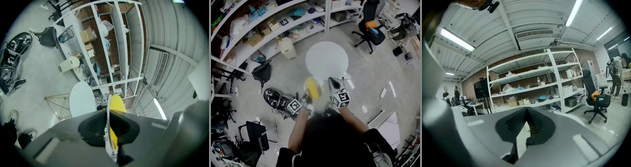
Looking at the table at (82, 101) and the point at (84, 70), the one further back is the point at (84, 70).
The distance between the lens and the point at (102, 73) is 1.9 m.
Of the point at (96, 48) and the point at (104, 62), the lower depth value goes to the point at (96, 48).
Along the camera's viewing axis, the point at (113, 46) is 1.3 m out.
The range from the camera to the point at (77, 82) is 1.3 m.
